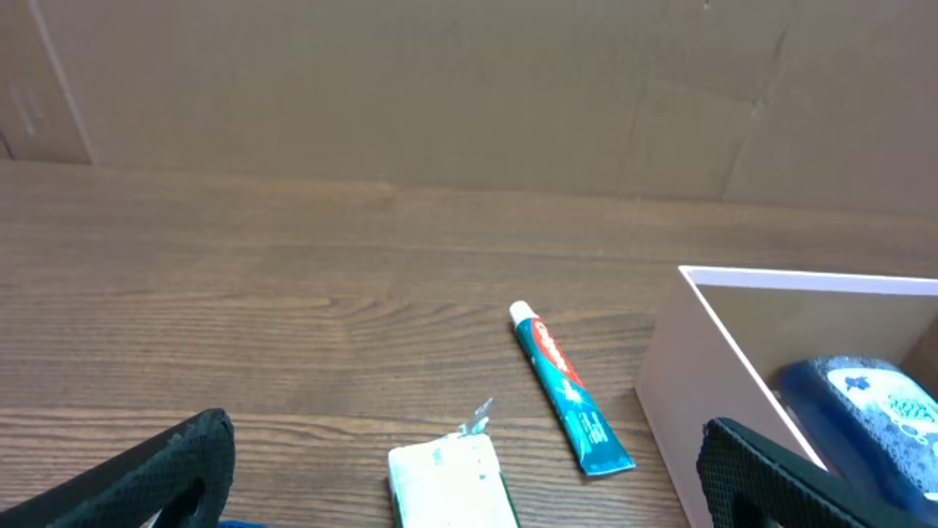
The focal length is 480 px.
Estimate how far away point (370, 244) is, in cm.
47.5
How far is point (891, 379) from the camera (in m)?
0.293
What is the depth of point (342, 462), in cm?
27.0
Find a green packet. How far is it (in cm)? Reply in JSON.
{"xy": [444, 471], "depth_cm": 24.0}
